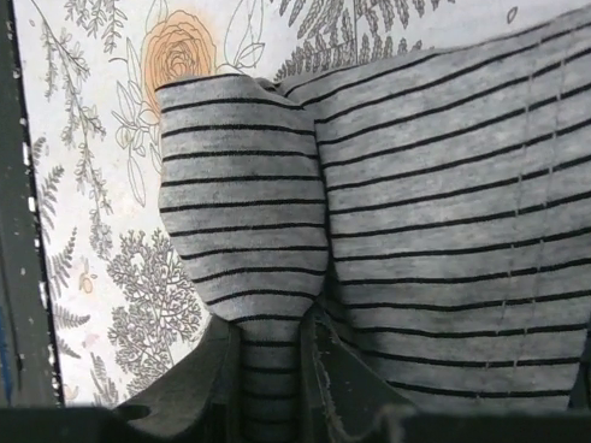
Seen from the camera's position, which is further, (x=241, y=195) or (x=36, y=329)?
(x=36, y=329)

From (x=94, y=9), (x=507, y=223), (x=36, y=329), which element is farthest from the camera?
(x=36, y=329)

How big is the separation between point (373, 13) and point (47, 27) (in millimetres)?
164

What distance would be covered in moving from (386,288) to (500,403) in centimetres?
3.4

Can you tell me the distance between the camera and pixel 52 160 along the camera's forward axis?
24.6 centimetres

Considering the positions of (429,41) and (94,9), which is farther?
(94,9)

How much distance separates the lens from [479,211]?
108 mm

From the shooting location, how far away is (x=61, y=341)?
268 millimetres

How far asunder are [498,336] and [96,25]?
7.46 inches

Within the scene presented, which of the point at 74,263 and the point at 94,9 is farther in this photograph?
the point at 74,263

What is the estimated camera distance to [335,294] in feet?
0.440

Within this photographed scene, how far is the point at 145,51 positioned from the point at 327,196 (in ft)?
0.347

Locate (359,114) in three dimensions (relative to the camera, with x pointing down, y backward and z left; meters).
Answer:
(-0.026, -0.128, -0.015)

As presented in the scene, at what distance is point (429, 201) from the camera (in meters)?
0.115

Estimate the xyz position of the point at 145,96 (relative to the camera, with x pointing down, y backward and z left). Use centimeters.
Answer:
(-4.7, -19.9, 5.7)

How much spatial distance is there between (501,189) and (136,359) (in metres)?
0.179

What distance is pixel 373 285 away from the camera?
12.6 centimetres

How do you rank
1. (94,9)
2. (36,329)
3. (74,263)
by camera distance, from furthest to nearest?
(36,329) → (74,263) → (94,9)

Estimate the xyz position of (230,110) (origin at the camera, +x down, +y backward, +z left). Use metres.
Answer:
(-0.026, -0.125, 0.016)

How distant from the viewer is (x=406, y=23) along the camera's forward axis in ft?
0.440

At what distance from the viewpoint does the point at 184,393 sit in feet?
0.268

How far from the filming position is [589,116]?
0.095 m

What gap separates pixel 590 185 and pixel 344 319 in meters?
0.063
